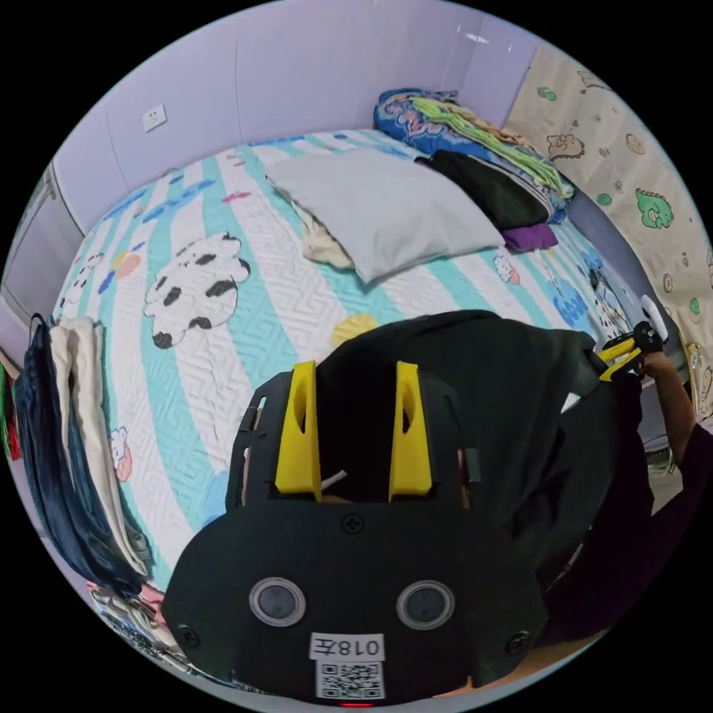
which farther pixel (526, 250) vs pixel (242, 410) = pixel (526, 250)
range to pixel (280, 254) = 0.282 metres
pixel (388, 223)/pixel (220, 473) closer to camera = pixel (220, 473)
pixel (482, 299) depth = 0.309 metres
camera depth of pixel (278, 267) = 0.272 metres
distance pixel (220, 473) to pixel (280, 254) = 0.302 metres
